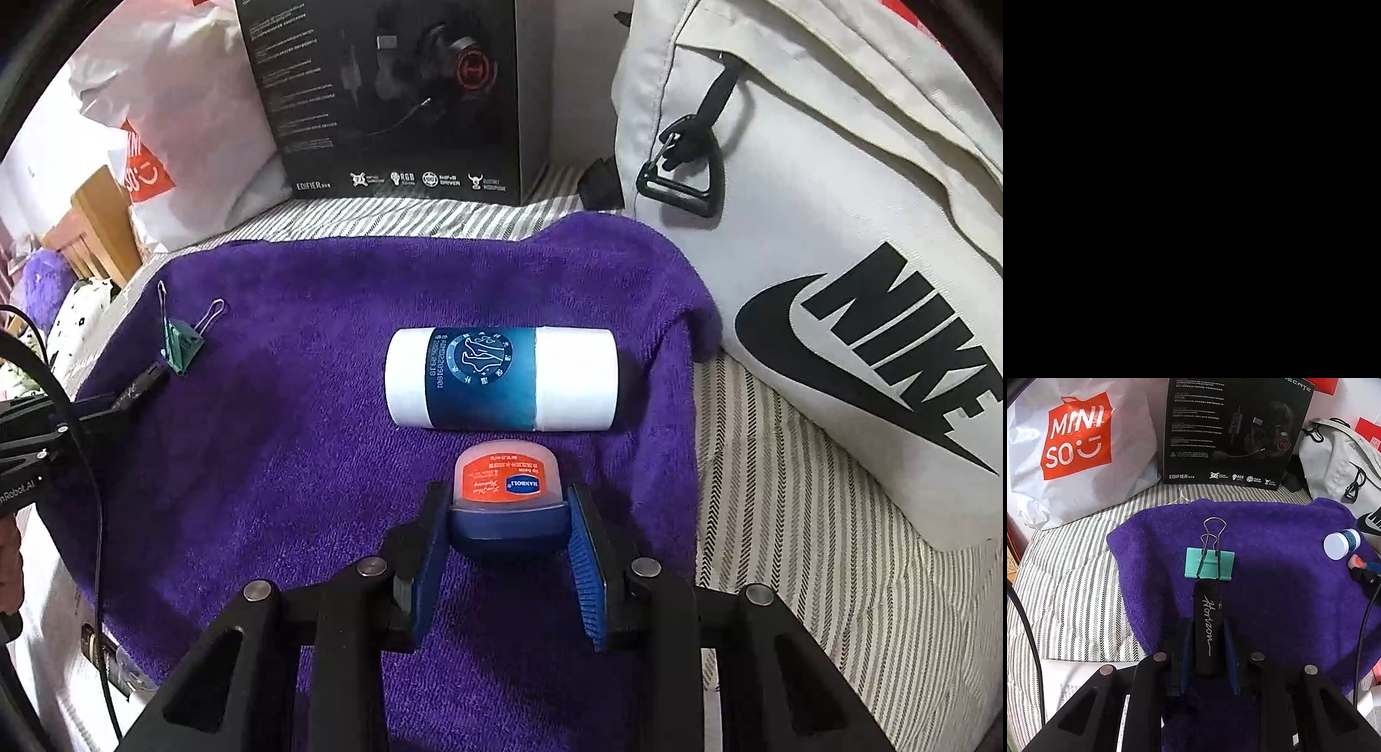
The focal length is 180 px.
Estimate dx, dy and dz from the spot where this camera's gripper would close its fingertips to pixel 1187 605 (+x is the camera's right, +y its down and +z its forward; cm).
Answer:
(-1.5, -1.2, 1.3)

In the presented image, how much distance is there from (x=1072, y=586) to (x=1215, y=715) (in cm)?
17.4

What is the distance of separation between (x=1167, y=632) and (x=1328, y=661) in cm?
14.9

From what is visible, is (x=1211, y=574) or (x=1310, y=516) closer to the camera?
(x=1211, y=574)

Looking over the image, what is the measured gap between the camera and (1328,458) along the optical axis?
0.204 meters

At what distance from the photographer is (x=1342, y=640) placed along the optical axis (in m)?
0.121

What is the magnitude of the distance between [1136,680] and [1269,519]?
20.4 centimetres

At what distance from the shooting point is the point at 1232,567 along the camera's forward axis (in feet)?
0.544

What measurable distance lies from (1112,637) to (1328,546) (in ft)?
0.881

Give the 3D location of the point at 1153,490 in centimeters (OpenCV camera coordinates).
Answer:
(-6.4, -11.6, 25.3)

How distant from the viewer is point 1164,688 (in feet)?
0.195

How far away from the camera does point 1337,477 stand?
0.651 feet

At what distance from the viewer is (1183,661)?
0.074 meters

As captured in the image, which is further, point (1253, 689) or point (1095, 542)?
point (1095, 542)

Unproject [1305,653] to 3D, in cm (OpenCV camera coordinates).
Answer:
(9.6, 7.6, 11.7)

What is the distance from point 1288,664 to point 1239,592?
0.254ft

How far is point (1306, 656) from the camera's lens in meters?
0.115

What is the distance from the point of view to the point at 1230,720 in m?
0.086

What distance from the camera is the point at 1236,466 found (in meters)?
0.247

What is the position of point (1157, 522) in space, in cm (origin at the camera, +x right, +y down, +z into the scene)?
(-3.5, -4.0, 16.0)

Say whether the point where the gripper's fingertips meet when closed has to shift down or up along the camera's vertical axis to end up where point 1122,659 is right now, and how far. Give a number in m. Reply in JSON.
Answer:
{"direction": "down", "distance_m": 0.028}

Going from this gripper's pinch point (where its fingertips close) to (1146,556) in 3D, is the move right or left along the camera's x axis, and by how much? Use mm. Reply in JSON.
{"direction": "left", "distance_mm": 48}

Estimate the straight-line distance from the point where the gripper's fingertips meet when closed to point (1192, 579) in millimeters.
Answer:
43

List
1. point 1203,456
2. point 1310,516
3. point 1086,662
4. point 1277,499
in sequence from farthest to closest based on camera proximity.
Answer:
point 1277,499 → point 1203,456 → point 1310,516 → point 1086,662

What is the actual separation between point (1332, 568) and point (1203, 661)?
0.202m

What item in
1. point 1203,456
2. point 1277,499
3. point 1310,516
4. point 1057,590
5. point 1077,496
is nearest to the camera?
point 1057,590

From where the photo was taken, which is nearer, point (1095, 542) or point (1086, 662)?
point (1086, 662)
